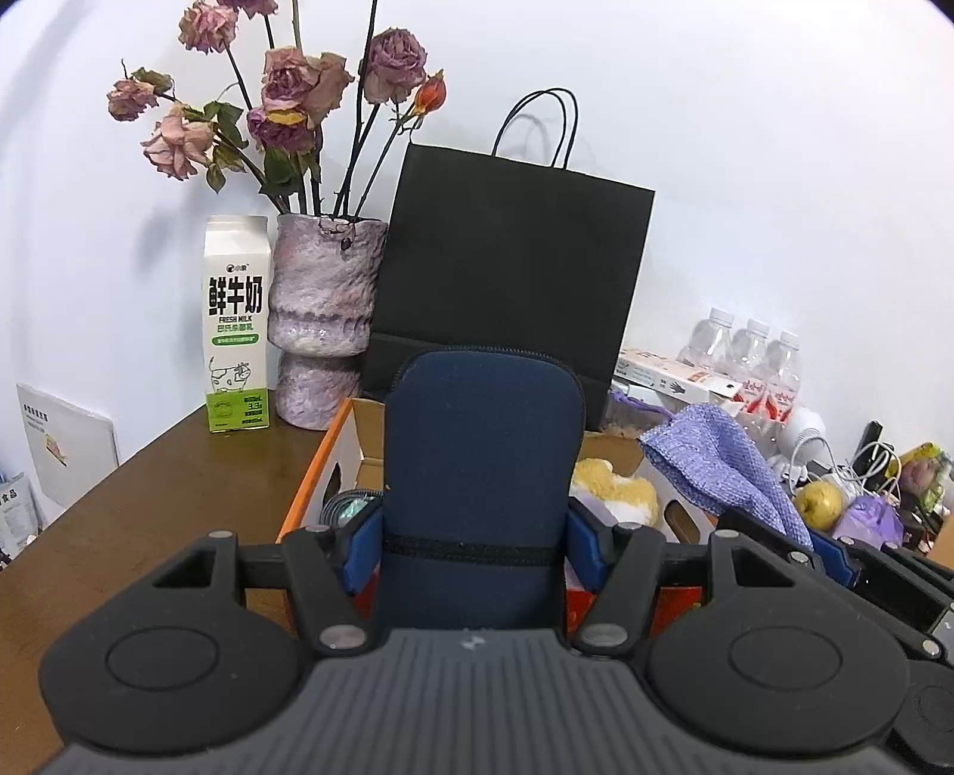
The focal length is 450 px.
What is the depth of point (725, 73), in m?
0.401
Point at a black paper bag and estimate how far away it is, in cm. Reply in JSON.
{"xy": [507, 281], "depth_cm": 42.2}
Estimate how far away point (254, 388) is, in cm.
44.7
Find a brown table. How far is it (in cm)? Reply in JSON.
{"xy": [149, 495], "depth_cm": 31.4}
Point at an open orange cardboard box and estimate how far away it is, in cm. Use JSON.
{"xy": [325, 462], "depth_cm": 31.9}
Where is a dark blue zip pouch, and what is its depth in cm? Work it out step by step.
Position in the image: (480, 453)
Opposite edges: (385, 486), (567, 498)
Apparent span = √((567 - 385)² + (498 - 486)²) = 182 px
True span ≈ 5.8 cm
Depth = focal length · true span / apparent span = 450 · 5.8 / 182 = 14.3 cm
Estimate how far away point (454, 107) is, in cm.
45.7
